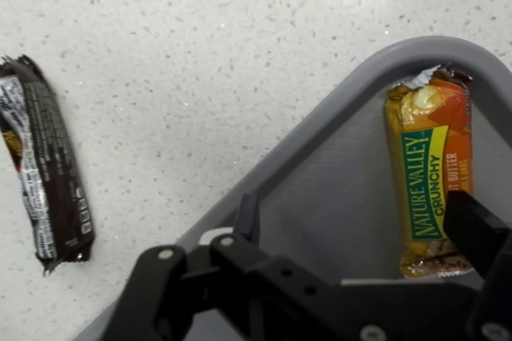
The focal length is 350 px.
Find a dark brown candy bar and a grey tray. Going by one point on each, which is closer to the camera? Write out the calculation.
Dark brown candy bar: pixel (28, 112), depth ~ 19.5 cm
Grey tray: pixel (320, 180), depth ~ 22.4 cm
Comparison: 19.5 < 22.4
Closer: dark brown candy bar
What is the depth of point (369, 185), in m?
0.224
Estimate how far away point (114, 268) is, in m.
0.254
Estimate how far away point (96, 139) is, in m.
0.226
